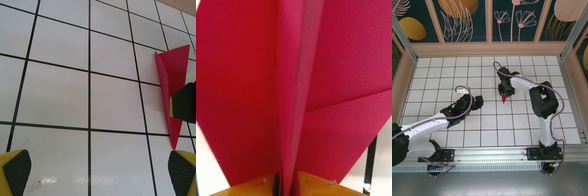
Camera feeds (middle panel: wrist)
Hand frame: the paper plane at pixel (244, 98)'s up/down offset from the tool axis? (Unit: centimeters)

4.5 centimeters up

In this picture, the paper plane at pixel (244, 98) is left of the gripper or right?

Left

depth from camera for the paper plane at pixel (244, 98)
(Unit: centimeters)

7.4 centimeters

